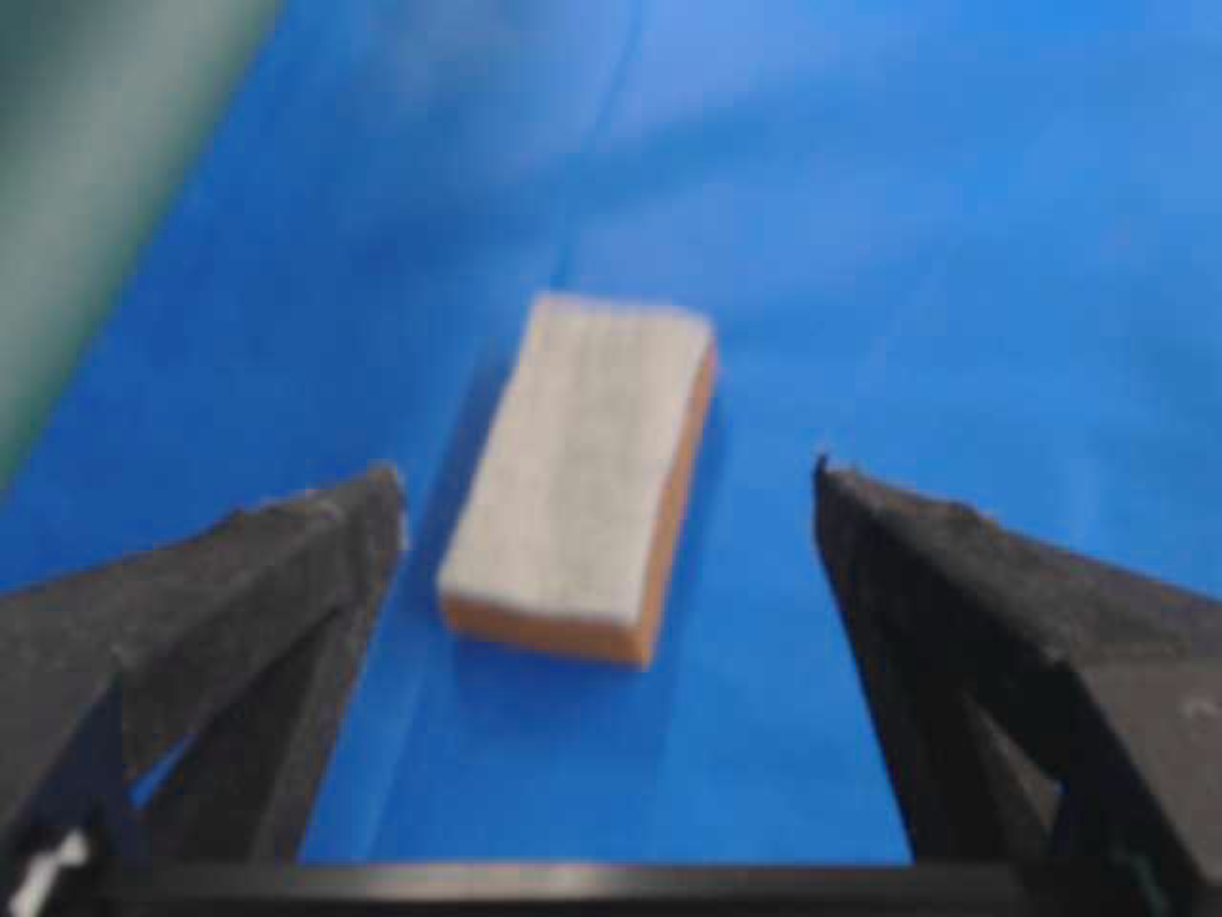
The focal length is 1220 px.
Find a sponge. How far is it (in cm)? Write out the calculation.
Pixel: (583, 478)
Opposite edges: (482, 452), (687, 498)
Size in pixels = sqrt((687 - 482)^2 + (498 - 452)^2) = 210 px
Actual size: about 6.0 cm
Depth = focal length * actual size / size in pixels = 1220 * 6.0 / 210 = 34.9 cm
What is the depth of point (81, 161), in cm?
45.1
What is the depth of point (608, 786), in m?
0.303
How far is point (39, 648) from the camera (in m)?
0.097
